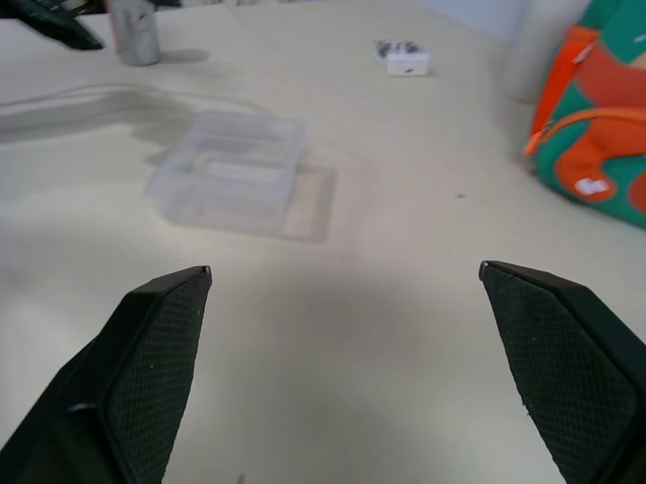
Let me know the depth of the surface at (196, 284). 9.0 centimetres.
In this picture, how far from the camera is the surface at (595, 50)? 31.0 centimetres.
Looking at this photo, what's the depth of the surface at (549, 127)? 34.7 centimetres.
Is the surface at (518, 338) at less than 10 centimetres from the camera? Yes.
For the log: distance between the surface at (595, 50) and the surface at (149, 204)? 36.7 centimetres.
